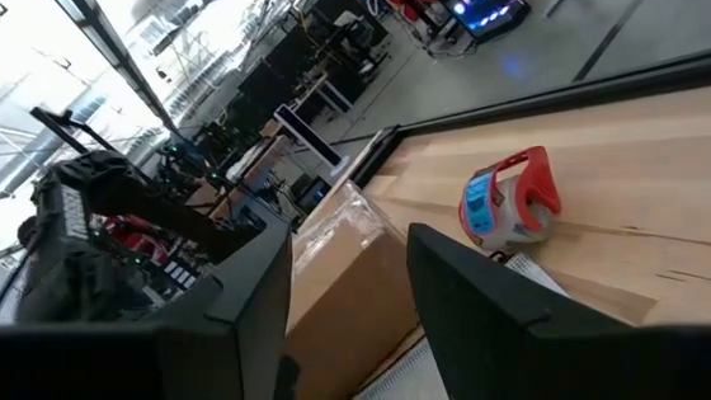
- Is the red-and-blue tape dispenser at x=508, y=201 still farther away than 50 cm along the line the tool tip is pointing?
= No.
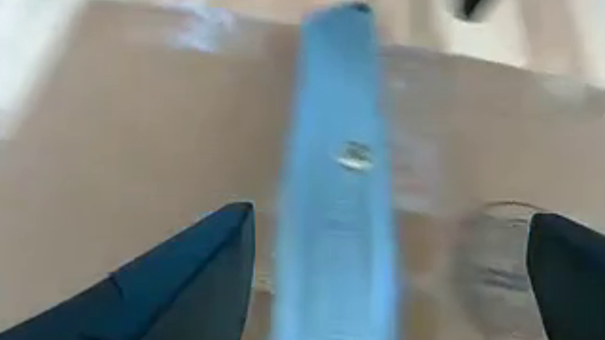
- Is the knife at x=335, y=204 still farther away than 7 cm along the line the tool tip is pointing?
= No.
